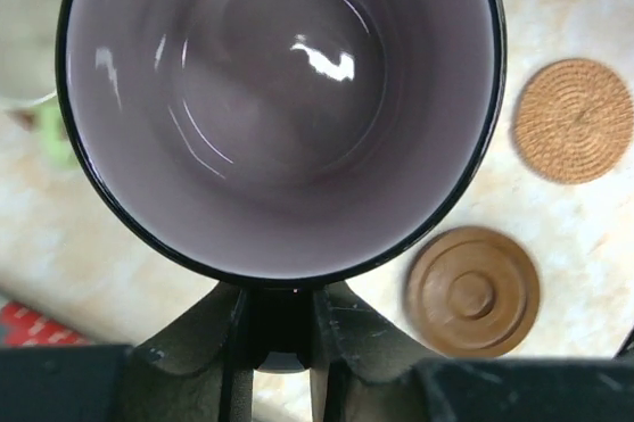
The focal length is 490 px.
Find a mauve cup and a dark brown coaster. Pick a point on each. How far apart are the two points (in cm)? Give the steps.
Mauve cup: at (283, 56), depth ≈ 13.4 cm
Dark brown coaster: at (475, 283), depth ≈ 39.2 cm
Difference across the image ≈ 18.7 cm
Depth difference = 39.2 - 13.4 = 25.8 cm
Distance = √(difference across the image² + depth difference²) = √(18.7² + 25.8²) = 31.9 cm
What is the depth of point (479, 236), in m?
0.386
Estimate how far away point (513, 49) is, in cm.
39.0
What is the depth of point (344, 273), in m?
0.103
